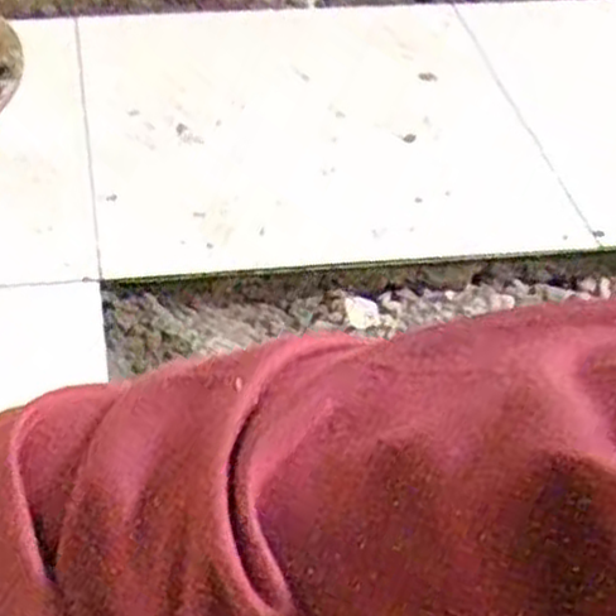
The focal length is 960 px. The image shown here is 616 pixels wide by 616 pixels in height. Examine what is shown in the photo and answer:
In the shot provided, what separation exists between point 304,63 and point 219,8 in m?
0.210

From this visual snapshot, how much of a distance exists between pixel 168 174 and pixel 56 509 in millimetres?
845

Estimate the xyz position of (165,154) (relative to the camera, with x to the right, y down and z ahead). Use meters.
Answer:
(-0.161, -0.171, 1.096)

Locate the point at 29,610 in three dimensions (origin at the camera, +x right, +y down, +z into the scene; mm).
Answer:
(-68, 74, 226)

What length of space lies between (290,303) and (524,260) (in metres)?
0.252

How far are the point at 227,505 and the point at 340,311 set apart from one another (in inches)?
30.80

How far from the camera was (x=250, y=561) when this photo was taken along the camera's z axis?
0.199m

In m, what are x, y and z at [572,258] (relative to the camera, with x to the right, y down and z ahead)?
(0.273, -0.049, 1.042)

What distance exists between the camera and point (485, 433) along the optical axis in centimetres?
18.7

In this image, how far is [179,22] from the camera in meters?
1.317

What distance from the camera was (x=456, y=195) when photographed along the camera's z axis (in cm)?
107.3

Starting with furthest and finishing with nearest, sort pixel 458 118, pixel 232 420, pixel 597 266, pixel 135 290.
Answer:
pixel 458 118
pixel 597 266
pixel 135 290
pixel 232 420

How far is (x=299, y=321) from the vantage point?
98.0 cm

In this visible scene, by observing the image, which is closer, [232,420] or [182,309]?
[232,420]

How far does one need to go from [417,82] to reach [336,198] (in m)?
0.299

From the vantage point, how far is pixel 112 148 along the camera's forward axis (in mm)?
1101

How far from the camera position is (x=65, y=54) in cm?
121.8

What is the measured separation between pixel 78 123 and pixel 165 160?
13.2 cm

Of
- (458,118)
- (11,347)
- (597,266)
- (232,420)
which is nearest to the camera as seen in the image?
(232,420)

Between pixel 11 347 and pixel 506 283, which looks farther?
pixel 506 283

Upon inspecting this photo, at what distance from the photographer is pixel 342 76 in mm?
1235

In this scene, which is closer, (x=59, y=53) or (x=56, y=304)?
(x=56, y=304)

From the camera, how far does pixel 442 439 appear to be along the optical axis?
0.624 ft
